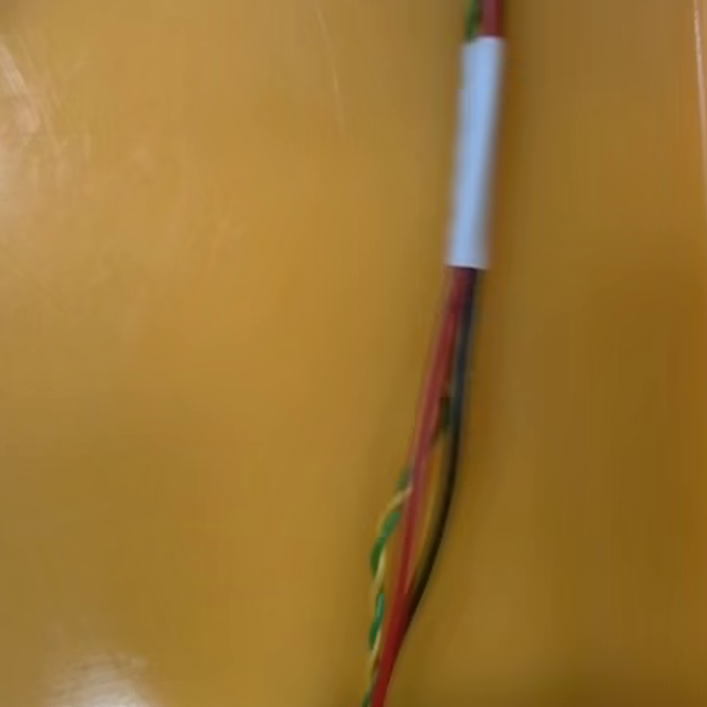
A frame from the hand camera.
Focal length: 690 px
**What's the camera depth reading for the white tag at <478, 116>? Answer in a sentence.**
In camera coordinates, the white tag at <478, 116> has a depth of 0.08 metres.

